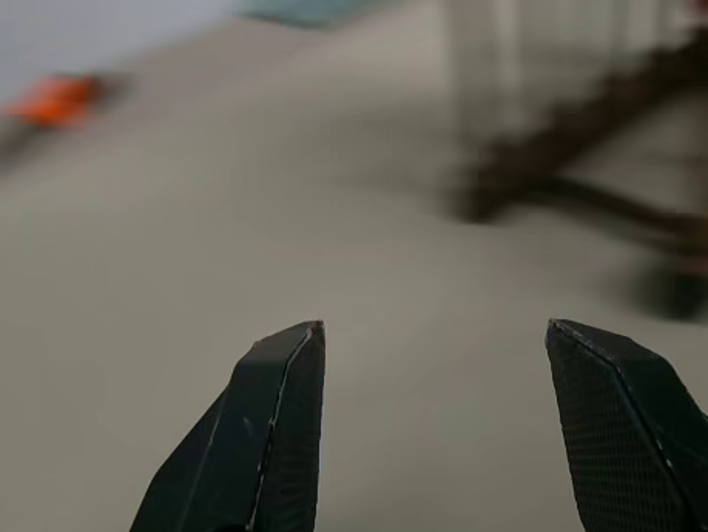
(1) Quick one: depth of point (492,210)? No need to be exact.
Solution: Approximately 26 centimeters.
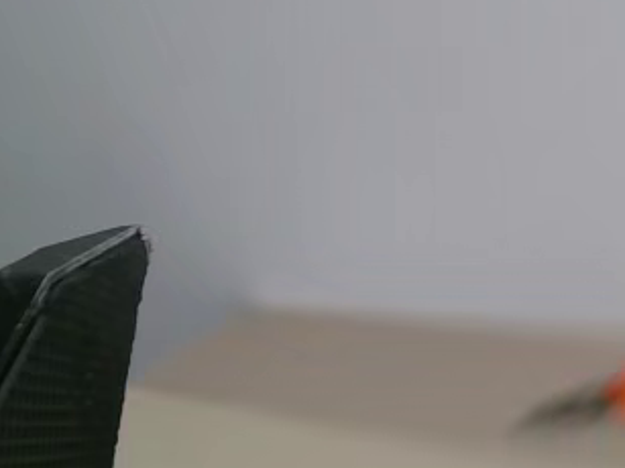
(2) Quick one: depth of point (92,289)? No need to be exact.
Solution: Approximately 8 centimeters.
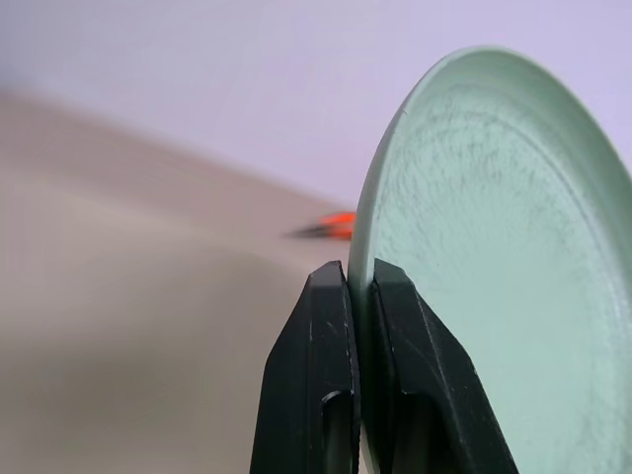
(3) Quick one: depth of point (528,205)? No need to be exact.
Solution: Approximately 17 centimeters.
